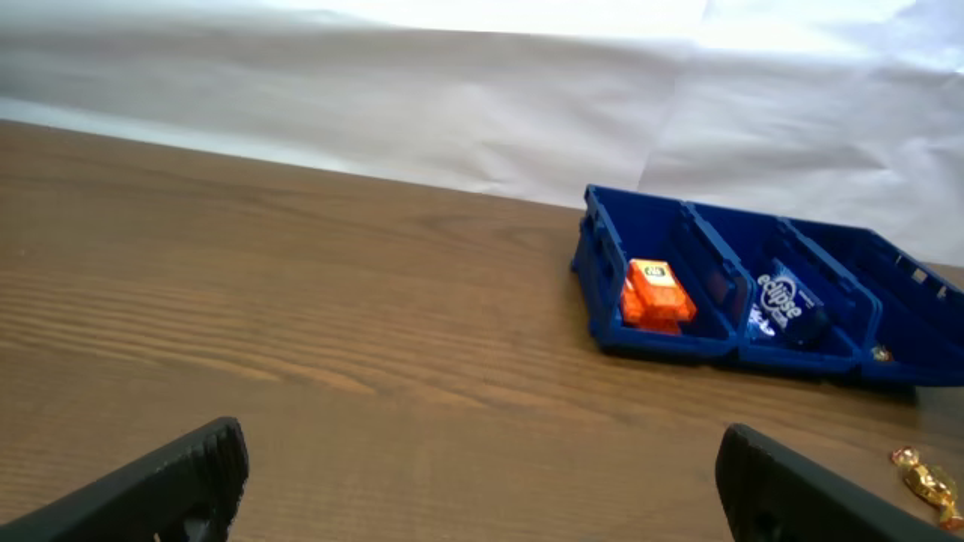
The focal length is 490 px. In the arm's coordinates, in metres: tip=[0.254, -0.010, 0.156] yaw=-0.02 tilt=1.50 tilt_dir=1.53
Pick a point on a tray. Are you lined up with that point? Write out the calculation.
Tray: at (606, 286)
Going straight down, the gripper lands: below the picture
Error right in the picture ≈ 0.112 m
Error up in the picture ≈ 0.273 m
Picture right, in the arm's axes = (cos(yaw), sin(yaw)) = (cos(-0.02), sin(-0.02)) = (1.000, -0.020)
Picture up, in the arm's axes = (-sin(yaw), cos(yaw)) = (0.020, 1.000)
Move = error right * picture right + error up * picture up = 0.112 * (1.000, -0.020) + 0.273 * (0.020, 1.000) = (0.117, 0.271) m
Goal = tip + move = (0.254, -0.010) + (0.117, 0.271) = (0.371, 0.261) m
Length of the move = sqrt(0.117^2 + 0.271^2) = 0.295 m
Lined up (within 0.02 m)? 0.295 >= 0.02, so no
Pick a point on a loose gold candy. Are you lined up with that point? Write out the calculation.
Loose gold candy: at (921, 481)
Going straight down, the gripper lands: below the picture
Error right in the picture ≈ 0.314 m
Error up in the picture ≈ 0.155 m
Picture right, in the arm's axes = (cos(yaw), sin(yaw)) = (cos(-0.02), sin(-0.02)) = (1.000, -0.020)
Picture up, in the arm's axes = (-sin(yaw), cos(yaw)) = (0.020, 1.000)
Move = error right * picture right + error up * picture up = 0.314 * (1.000, -0.020) + 0.155 * (0.020, 1.000) = (0.317, 0.149) m
Goal = tip + move = (0.254, -0.010) + (0.317, 0.149) = (0.571, 0.139) m
Length of the move = sqrt(0.317^2 + 0.149^2) = 0.350 m
Lined up (within 0.02 m)? 0.350 >= 0.02, so no
